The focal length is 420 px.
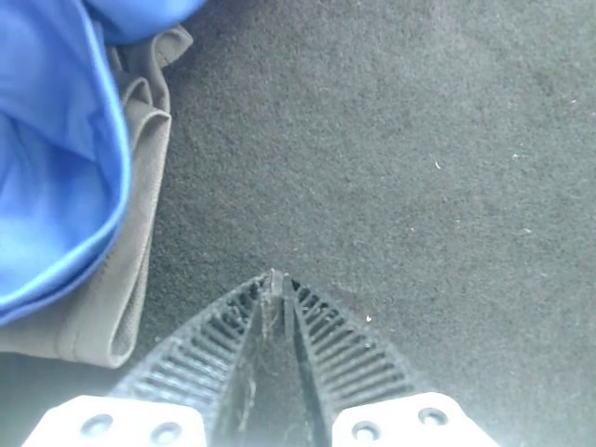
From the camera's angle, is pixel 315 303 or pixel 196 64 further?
pixel 196 64

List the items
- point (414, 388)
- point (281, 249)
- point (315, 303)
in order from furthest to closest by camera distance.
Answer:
1. point (281, 249)
2. point (315, 303)
3. point (414, 388)

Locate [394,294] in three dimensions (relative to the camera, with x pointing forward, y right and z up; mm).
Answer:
(138, 33, -25)

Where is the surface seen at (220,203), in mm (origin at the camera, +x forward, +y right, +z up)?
(146, -25, 5)

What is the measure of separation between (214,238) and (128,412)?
7.2 cm

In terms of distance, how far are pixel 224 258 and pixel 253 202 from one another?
0.070 ft

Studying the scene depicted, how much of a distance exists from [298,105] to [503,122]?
7.0 cm

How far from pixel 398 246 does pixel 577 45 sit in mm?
94

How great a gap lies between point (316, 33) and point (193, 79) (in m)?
0.047

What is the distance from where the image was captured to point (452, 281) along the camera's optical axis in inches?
5.40

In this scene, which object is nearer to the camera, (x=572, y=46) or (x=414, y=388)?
(x=414, y=388)

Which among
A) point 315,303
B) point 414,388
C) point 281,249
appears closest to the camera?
point 414,388

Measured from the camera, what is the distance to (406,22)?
0.151 metres

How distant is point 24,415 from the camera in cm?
14.2

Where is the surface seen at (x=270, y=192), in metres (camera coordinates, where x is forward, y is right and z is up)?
(0.145, -0.008, 0.009)

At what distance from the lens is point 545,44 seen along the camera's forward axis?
0.146 metres

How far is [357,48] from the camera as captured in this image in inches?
5.94

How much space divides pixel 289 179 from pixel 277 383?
0.067 meters

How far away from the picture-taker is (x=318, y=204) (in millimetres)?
143

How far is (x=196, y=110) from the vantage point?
0.498 feet

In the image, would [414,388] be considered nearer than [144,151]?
Yes

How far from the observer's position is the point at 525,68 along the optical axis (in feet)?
0.478

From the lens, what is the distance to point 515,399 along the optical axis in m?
0.131
